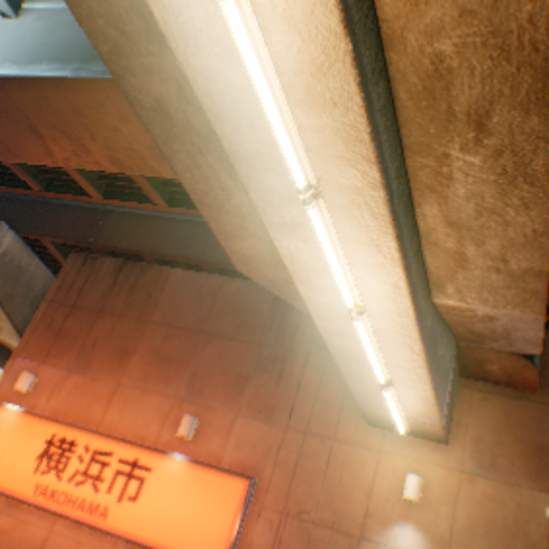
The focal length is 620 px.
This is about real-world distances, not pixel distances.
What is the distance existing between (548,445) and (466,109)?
8.32 metres

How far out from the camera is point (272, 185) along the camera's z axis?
602 cm

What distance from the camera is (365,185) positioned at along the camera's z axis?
18.1 ft

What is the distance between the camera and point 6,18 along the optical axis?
9310 mm

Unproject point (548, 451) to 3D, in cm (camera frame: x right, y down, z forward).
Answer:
(485, 301, 1139)

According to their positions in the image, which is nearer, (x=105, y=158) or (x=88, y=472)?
(x=105, y=158)

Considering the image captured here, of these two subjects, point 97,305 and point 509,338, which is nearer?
point 509,338

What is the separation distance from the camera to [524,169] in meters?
5.57

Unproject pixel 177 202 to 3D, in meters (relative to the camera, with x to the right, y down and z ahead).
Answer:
(-2.12, -1.67, 13.72)

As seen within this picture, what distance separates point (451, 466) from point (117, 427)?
6949 mm

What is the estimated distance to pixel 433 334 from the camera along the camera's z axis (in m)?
9.01

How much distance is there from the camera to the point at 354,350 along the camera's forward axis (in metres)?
9.26

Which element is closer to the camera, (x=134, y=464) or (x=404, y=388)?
(x=404, y=388)

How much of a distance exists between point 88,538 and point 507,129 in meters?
11.5

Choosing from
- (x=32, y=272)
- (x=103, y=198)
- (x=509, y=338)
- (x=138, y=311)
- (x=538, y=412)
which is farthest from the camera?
(x=32, y=272)

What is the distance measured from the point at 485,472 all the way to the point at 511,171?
24.6 ft

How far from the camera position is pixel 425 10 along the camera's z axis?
435cm

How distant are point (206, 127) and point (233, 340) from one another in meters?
8.29

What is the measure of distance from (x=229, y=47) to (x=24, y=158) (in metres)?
7.21

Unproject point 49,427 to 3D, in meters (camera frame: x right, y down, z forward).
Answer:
(-4.84, 3.17, 14.37)

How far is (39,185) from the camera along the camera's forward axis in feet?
48.9

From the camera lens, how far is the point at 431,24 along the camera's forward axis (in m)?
4.44

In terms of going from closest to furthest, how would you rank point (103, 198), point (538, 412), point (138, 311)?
point (538, 412) → point (103, 198) → point (138, 311)
